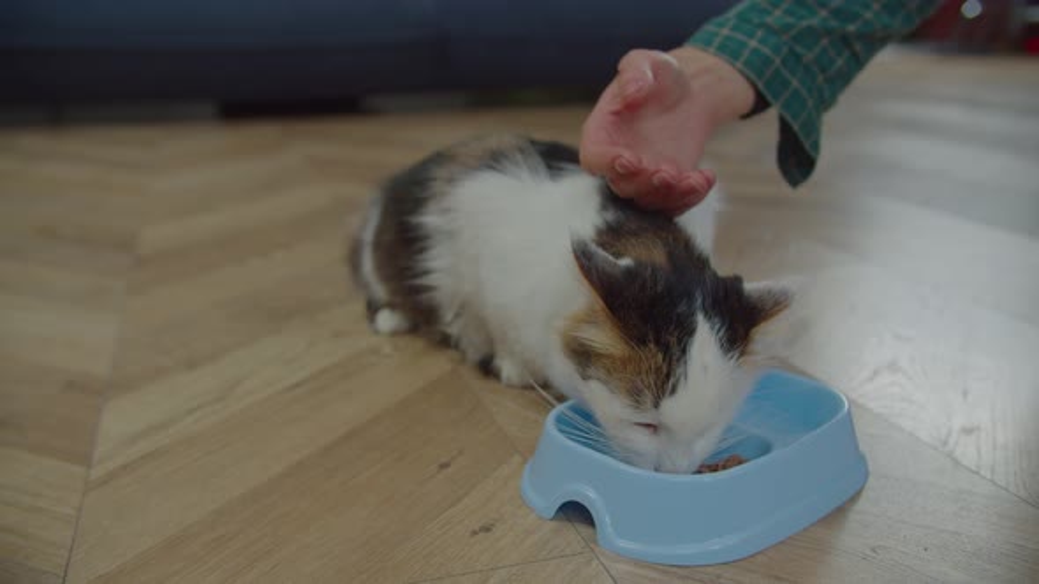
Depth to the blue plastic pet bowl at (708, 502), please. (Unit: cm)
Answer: Around 62.2 centimetres.
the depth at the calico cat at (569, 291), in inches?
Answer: Around 28.0 inches.
